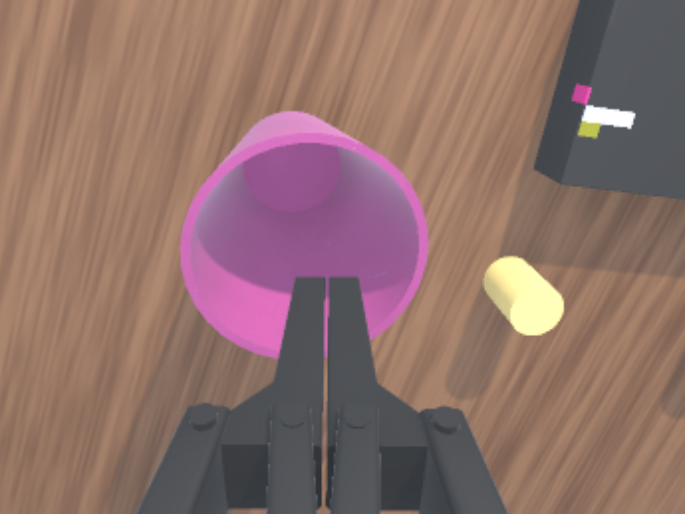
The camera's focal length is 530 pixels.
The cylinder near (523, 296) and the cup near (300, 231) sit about 11.8 cm from each other.
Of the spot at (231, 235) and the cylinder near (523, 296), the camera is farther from the cylinder near (523, 296).
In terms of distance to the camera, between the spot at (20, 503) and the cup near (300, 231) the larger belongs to the spot at (20, 503).
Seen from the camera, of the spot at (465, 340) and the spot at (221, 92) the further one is the spot at (465, 340).
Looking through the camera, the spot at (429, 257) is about 29.7 cm away.
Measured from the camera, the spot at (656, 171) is 26.0 cm away.
